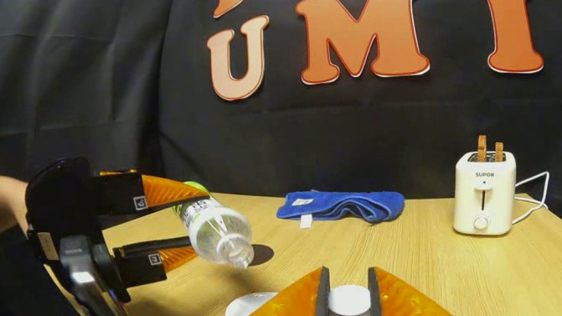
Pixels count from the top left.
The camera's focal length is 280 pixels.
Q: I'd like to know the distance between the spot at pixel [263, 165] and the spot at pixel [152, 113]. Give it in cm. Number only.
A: 67.7
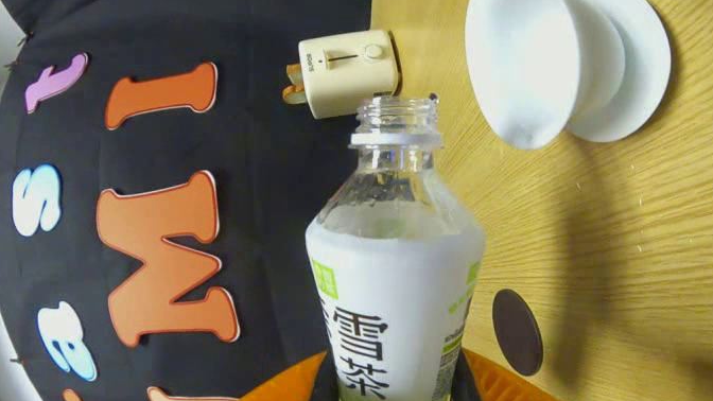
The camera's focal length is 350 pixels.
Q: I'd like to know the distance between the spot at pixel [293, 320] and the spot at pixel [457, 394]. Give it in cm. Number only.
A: 51.4
